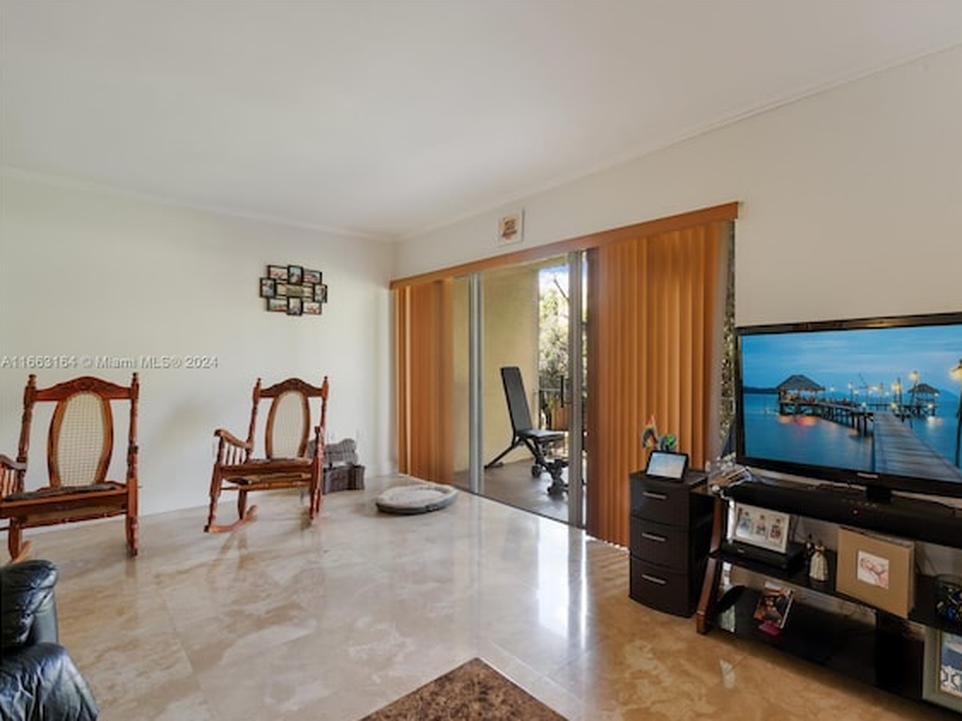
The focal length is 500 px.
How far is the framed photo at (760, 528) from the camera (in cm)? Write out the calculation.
Opposite edges: (730, 524), (789, 538)
Actual size ≈ 25.8 cm
Size in pixels = √((789 − 730)² + (538 − 524)²) = 61 px
Distance from the camera = focal length × actual size / size in pixels = 500 × 25.8 / 61 = 211.5 cm
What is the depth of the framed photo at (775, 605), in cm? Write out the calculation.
Opposite edges: (780, 585), (765, 634)
Actual size ≈ 21.6 cm
Size in pixels = √((780 − 765)² + (634 − 585)²) = 51 px
Distance from the camera = focal length × actual size / size in pixels = 500 × 21.6 / 51 = 211.8 cm
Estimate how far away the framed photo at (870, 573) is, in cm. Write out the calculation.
Opposite edges: (839, 528), (907, 617)
Actual size ≈ 40.0 cm
Size in pixels = √((907 − 839)² + (617 − 528)²) = 112 px
Distance from the camera = focal length × actual size / size in pixels = 500 × 40.0 / 112 = 178.6 cm
